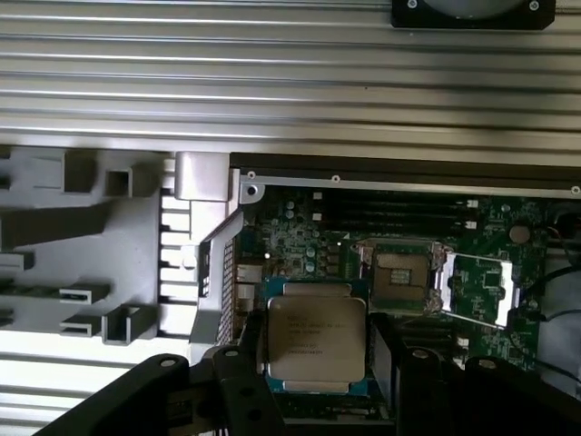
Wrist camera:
Where along the depth axis is the spot at pixel (402, 66), counting from the camera, in m? Tell me briefly.
=> Depth: 0.374m.
Judge whether the spot at pixel (472, 254) lies more than 0.2m away from the camera. Answer yes or no.
=> yes
I'd like the distance from the camera to the spot at pixel (347, 162). (Unit: m) Tell me briefly.
=> Roughly 0.210m.
